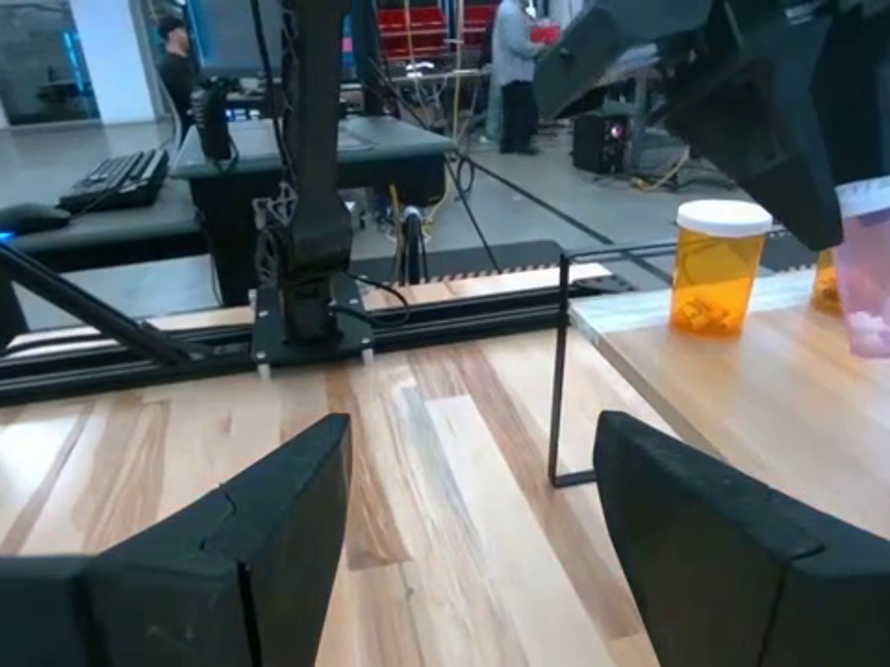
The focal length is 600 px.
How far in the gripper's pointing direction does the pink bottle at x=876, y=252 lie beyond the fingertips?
About 11.0 centimeters, forward only.
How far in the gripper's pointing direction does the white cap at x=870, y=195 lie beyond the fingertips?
About 11.1 centimeters, forward only.
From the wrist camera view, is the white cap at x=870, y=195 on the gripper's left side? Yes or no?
no
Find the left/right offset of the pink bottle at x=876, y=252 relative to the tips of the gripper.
I'd say 14.9 centimeters to the right.
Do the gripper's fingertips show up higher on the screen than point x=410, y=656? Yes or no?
Yes.
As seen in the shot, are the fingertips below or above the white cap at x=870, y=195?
The fingertips appear below the white cap at x=870, y=195 in the shot.
